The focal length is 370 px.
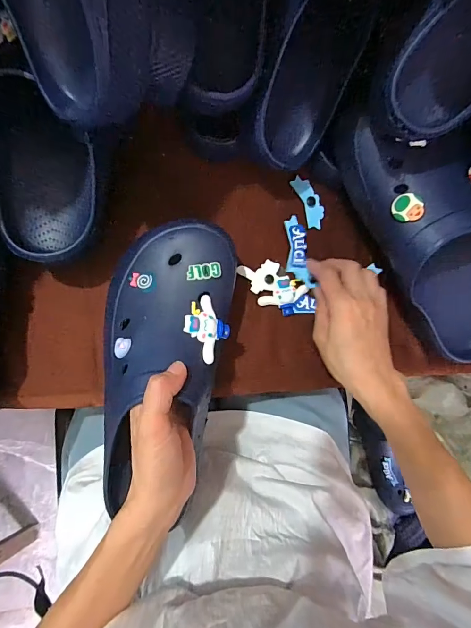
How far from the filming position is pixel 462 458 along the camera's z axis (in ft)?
3.409

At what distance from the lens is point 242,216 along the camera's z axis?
1.416 ft

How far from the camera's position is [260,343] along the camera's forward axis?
41.0cm

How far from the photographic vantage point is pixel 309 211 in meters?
0.423

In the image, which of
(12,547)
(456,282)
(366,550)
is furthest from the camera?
(12,547)

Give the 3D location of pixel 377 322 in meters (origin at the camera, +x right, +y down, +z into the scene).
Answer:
(0.139, 0.009, 0.357)

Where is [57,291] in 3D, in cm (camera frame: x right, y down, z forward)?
(-19.0, -2.4, 39.1)

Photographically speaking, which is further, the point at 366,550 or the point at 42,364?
the point at 366,550

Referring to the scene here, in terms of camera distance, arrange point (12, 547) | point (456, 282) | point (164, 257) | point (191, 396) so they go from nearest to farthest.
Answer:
1. point (191, 396)
2. point (164, 257)
3. point (456, 282)
4. point (12, 547)

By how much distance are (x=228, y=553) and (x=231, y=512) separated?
0.124ft

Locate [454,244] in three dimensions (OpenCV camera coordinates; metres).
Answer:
(0.240, -0.076, 0.402)

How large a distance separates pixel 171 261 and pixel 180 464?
170 millimetres

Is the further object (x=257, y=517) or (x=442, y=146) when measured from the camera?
(x=257, y=517)

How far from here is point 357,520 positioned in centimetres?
46.8

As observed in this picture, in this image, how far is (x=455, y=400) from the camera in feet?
3.366

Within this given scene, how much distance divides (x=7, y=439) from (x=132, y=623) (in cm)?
94.2

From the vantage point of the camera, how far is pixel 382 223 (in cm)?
35.9

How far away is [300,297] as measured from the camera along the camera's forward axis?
41.2 cm

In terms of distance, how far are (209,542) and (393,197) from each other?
38.6 centimetres

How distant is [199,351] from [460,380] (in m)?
1.094

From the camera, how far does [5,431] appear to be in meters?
1.031

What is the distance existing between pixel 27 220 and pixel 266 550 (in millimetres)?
413

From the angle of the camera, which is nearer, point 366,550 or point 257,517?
point 257,517
